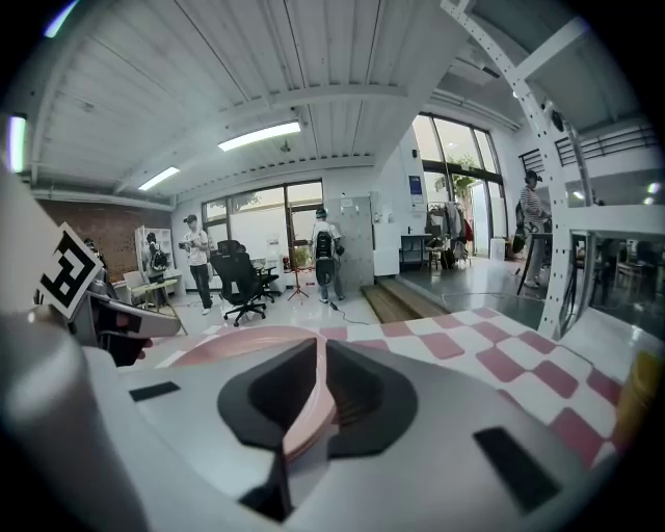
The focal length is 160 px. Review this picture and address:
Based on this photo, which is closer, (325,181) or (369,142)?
(369,142)

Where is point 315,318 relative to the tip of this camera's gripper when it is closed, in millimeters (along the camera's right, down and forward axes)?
(-106, 668, 1965)

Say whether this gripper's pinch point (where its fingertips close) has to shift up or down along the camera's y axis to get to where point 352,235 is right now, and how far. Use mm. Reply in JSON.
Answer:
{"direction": "up", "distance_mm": 629}

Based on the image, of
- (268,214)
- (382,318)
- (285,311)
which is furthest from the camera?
(268,214)

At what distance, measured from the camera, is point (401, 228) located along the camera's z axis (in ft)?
10.652

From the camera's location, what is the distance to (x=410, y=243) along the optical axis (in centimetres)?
318.9

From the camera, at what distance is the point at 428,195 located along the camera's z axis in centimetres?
337.6

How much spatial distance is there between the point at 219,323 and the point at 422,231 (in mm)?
4358

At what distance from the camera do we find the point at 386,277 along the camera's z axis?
3.041 meters

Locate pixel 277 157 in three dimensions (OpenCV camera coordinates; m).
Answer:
(-0.944, -2.243, 2.809)

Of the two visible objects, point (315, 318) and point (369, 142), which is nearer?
point (315, 318)

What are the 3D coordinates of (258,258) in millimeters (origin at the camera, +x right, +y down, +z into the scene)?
(-1654, -187, 3799)

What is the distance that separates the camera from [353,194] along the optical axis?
3.251 m

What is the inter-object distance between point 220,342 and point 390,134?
323.5 centimetres

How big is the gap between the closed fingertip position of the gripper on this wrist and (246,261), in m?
2.015

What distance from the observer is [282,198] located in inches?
142.04

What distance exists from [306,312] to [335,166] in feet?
9.944

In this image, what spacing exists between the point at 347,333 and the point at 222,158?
363.8cm

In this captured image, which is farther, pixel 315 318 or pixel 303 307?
pixel 303 307

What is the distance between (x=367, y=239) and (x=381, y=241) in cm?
28.4

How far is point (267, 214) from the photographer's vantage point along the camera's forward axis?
12.077 ft

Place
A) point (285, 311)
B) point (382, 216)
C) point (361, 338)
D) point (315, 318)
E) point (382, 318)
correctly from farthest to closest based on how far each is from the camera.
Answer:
1. point (382, 216)
2. point (285, 311)
3. point (315, 318)
4. point (382, 318)
5. point (361, 338)

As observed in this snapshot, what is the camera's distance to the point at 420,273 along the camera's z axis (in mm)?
2772

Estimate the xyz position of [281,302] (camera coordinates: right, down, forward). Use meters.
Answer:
(-0.769, 0.675, 2.743)

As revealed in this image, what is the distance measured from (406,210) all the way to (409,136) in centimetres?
198.6

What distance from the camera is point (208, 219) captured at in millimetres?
3740

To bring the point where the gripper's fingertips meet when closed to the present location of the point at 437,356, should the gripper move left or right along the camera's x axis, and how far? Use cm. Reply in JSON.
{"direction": "right", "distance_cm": 20.1}
